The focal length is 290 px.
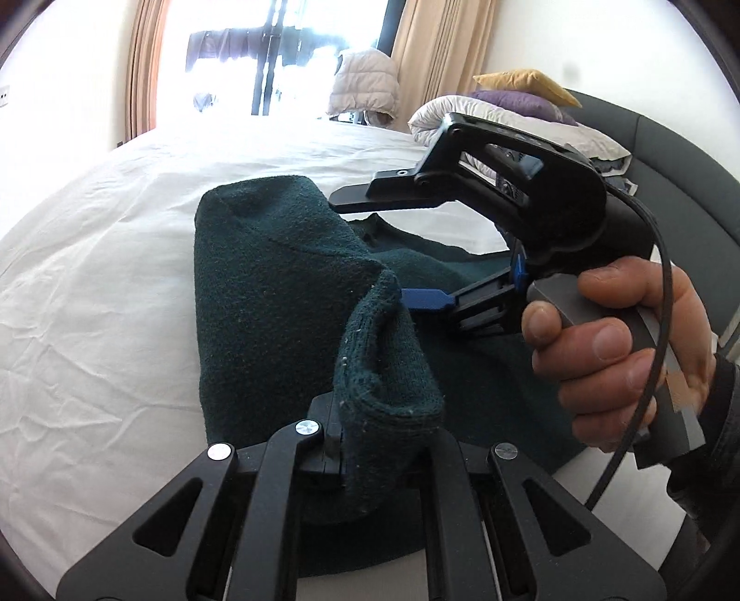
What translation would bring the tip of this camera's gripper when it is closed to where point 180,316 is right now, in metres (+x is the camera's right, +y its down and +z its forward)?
(-0.133, -0.025, 0.047)

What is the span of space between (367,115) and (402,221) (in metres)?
1.73

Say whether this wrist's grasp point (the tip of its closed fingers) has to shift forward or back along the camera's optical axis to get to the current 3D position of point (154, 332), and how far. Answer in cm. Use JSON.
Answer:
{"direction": "forward", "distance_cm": 3.1}

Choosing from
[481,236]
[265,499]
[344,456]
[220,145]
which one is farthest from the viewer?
[220,145]

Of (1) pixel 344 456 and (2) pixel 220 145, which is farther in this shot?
(2) pixel 220 145

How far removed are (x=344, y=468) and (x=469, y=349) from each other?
12.1 centimetres

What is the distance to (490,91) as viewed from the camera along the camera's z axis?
32.93 inches

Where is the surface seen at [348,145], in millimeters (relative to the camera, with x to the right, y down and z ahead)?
(-45, -431, 704)

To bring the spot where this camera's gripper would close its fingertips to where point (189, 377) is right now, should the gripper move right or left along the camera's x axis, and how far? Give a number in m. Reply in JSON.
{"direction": "left", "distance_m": 0.106}

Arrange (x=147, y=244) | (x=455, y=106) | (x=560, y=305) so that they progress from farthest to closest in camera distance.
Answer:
(x=455, y=106) > (x=147, y=244) > (x=560, y=305)

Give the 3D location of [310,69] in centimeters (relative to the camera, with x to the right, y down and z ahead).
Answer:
(-53.7, -228.1, 209.0)

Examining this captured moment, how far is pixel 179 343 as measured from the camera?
0.16m

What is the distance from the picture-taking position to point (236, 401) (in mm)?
112

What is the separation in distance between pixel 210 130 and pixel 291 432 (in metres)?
0.94

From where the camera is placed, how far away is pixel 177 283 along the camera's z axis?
7.82 inches

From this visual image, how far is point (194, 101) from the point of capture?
2015 mm

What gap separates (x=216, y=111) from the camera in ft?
7.17

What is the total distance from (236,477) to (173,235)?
0.861 feet

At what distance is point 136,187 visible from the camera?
30.9 centimetres

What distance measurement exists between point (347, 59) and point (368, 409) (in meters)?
1.97

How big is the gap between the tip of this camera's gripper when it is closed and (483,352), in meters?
0.08

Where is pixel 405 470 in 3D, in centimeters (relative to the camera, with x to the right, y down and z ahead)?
(1.2, 4.9, 7.4)

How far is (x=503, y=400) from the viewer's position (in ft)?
0.49

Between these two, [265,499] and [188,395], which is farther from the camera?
[188,395]

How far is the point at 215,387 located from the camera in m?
0.11

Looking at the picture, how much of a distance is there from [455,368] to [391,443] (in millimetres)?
102

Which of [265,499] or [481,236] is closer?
[265,499]
